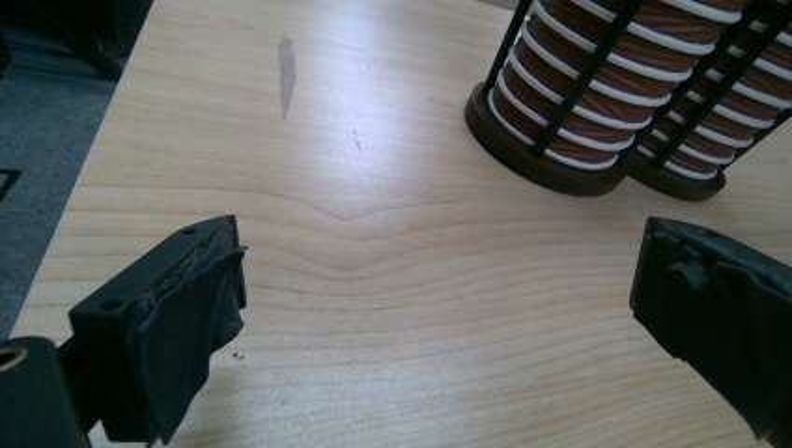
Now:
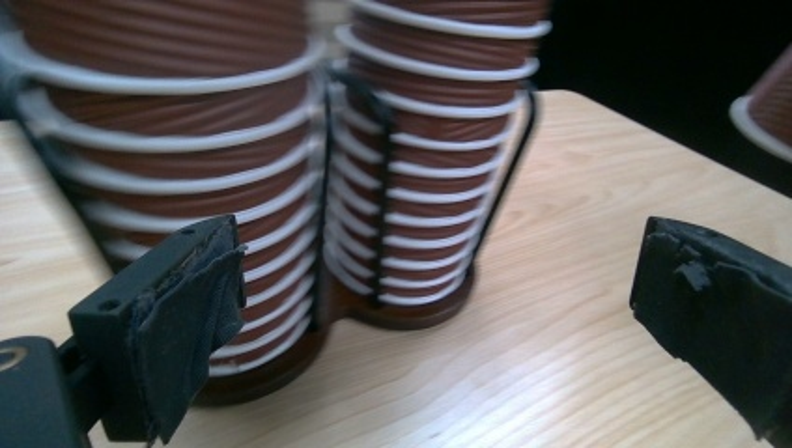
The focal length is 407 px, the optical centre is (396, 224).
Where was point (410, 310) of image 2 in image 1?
[676, 179]
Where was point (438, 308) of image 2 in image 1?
[702, 187]
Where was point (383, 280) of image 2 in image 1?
[680, 146]
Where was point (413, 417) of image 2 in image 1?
hidden
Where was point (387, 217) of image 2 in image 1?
[733, 83]
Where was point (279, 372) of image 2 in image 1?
[604, 182]
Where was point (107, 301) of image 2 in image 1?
on the gripper
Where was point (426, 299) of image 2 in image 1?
[697, 176]
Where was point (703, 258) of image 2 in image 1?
on the gripper
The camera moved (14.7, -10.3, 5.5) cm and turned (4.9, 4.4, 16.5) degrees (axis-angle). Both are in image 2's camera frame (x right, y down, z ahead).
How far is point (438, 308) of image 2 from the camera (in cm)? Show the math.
In image 1: (702, 187)
Lens distortion: small
Corrected for the turn = (702, 187) rotated by (-4.9, -4.4, -16.5) degrees = (636, 147)
Parallax in x = 636 - 438 = 198 px
Pixels from centre = 636 - 396 = 240 px
Depth = (focal length * move right - pixels from centre * move ahead) / parallax = (407 * 14.7 - 240 * 5.5) / 198 = (5982.9 - 1320) / 198 = 4662.9 / 198 = 23.5 cm
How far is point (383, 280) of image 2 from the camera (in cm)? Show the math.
In image 1: (680, 146)
Lens distortion: small
Corrected for the turn = (680, 146) rotated by (-4.9, -4.4, -16.5) degrees = (605, 116)
Parallax in x = 605 - 383 = 222 px
Pixels from centre = 605 - 396 = 209 px
Depth = (focal length * move right - pixels from centre * move ahead) / parallax = (407 * 14.7 - 209 * 5.5) / 222 = (5982.9 - 1149.5) / 222 = 4833.4 / 222 = 21.8 cm
